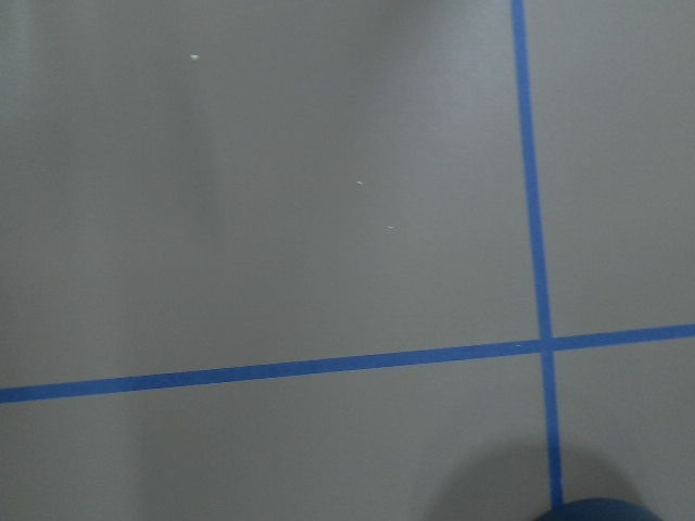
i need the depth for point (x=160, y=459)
Approx. 35.0 cm
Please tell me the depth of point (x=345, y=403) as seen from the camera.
Approx. 36.3 cm
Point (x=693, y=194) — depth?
Approx. 39.0 cm
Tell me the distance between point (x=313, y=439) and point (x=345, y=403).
Approx. 3.4 cm
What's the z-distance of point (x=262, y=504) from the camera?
Approx. 35.5 cm
